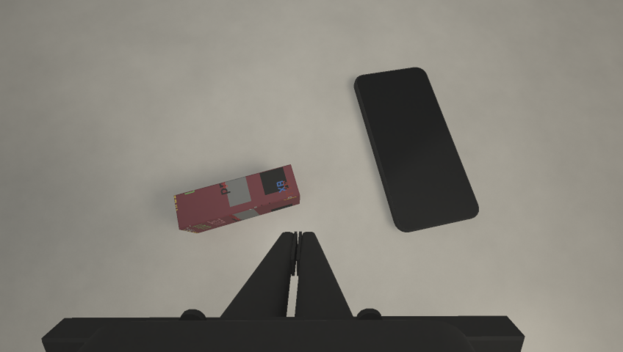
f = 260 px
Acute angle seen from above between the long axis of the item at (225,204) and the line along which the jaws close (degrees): 17°
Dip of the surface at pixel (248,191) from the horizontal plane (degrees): 0°
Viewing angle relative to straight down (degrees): 17°
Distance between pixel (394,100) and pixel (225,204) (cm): 18.4 cm
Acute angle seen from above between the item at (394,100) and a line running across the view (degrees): 78°
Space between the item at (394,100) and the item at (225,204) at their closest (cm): 7.7 cm
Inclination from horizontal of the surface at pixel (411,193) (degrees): 0°
